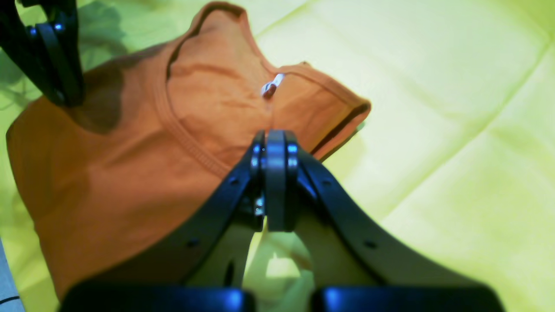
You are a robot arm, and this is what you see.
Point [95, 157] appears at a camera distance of 187 mm.
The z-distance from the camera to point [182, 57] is 224 mm.
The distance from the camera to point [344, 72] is 240 mm.
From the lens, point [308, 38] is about 258 mm away.
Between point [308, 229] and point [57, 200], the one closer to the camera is point [308, 229].
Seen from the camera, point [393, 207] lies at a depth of 186 mm.
